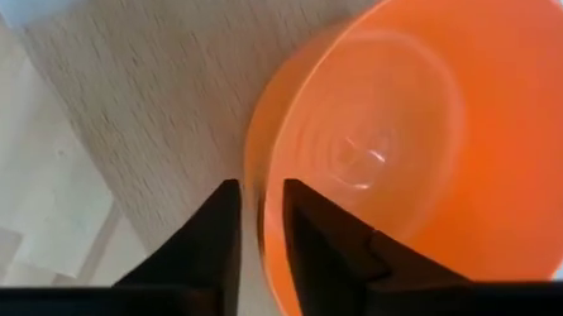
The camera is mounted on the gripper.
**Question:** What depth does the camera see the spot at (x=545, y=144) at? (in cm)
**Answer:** 15.0cm

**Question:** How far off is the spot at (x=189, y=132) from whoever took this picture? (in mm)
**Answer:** 134mm

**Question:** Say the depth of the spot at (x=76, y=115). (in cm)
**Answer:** 11.8cm

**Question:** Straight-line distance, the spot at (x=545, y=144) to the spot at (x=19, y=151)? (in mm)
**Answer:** 270mm

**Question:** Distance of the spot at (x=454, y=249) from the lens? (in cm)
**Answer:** 16.2cm

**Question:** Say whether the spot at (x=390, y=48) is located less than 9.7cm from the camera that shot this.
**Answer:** no

